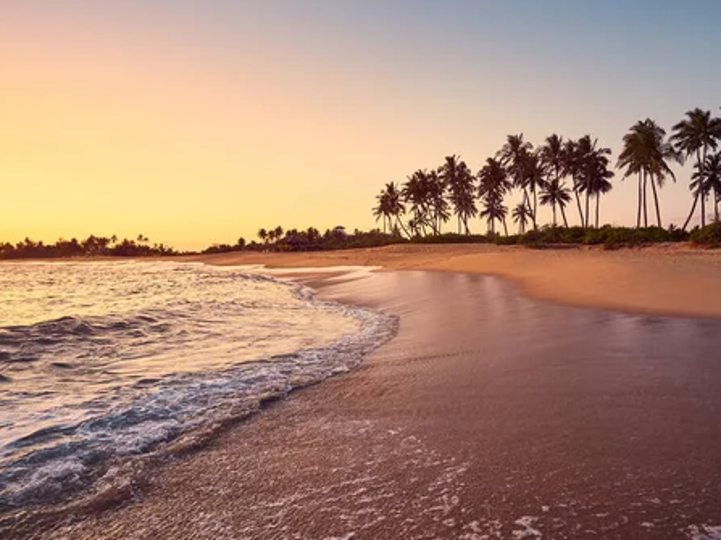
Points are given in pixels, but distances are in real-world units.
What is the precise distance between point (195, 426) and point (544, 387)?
348cm

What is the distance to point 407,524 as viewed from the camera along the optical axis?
2704mm

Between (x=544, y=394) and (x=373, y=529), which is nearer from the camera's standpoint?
(x=373, y=529)

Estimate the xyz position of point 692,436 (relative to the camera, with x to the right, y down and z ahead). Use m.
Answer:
(2.51, 1.26, 3.52)

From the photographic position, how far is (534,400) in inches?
184

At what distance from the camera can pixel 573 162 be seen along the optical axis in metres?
59.4

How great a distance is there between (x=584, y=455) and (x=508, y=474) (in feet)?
2.08

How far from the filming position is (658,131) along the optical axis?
5046 centimetres

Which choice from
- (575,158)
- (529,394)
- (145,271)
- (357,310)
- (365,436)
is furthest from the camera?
(575,158)

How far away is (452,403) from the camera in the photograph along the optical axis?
4815 mm

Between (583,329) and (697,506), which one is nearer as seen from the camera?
(697,506)

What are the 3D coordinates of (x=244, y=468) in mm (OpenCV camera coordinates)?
(-835, 1447, 3665)

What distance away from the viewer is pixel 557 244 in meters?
40.1

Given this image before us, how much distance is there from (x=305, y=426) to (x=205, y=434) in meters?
0.87

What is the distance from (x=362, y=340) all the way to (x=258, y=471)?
17.5 feet

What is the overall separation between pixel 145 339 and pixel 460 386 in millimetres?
6759

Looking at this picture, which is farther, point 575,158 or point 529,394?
point 575,158

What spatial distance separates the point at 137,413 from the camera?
5.15 meters

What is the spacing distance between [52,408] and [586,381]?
5.73 metres

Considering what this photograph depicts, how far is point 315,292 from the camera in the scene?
20.1 m

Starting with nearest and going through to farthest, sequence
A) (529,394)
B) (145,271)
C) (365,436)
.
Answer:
(365,436) → (529,394) → (145,271)

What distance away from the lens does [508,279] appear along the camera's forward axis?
19.0 metres

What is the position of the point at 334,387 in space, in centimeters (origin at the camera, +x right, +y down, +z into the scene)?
(-29, 139, 585)
